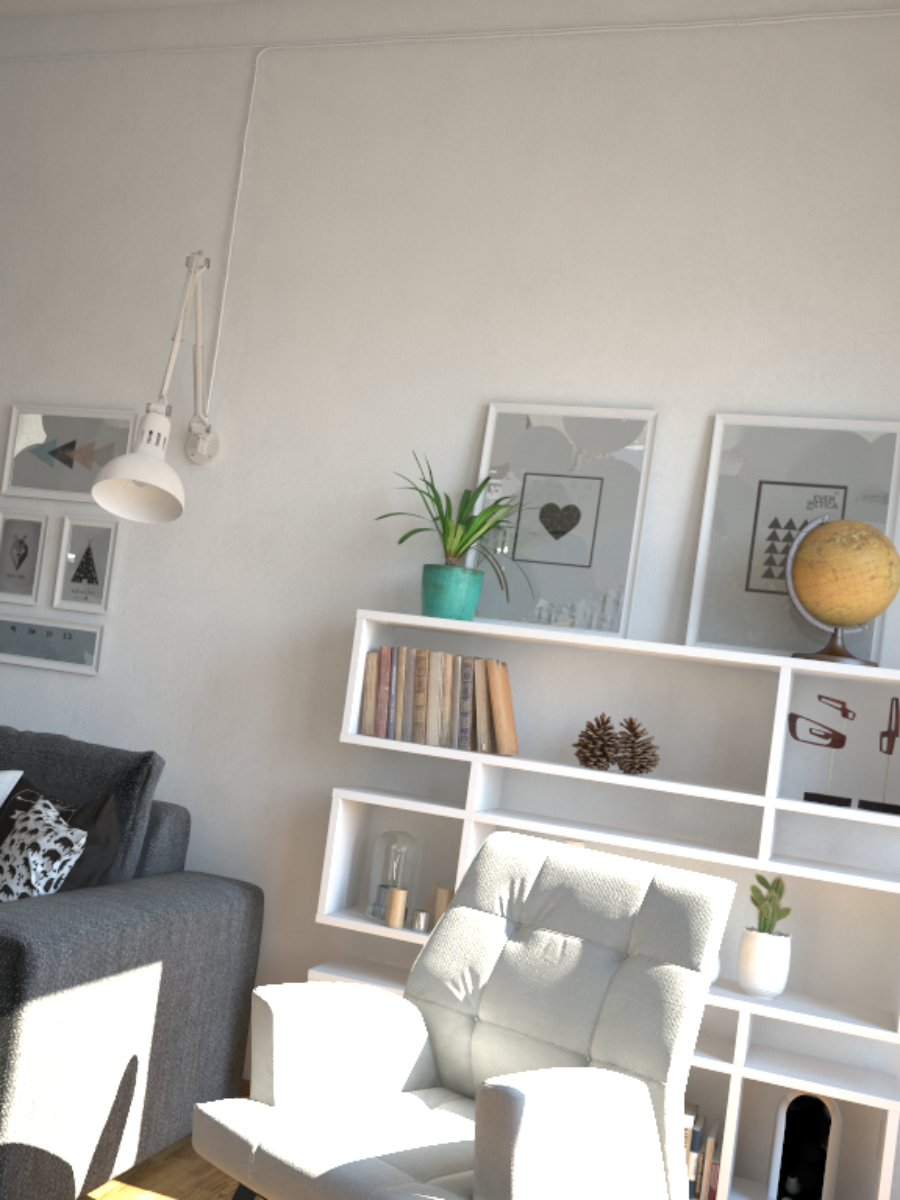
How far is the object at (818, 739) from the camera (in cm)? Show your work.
Edge pixels: (834, 697), (826, 804)
Actual size: about 21.6 cm
Size in pixels = sqrt((834 - 826)^2 + (804 - 697)^2) = 107 px
Focal length: about 1390 px
Distance = focal length * actual size / size in pixels = 1390 * 21.6 / 107 = 280.6 cm
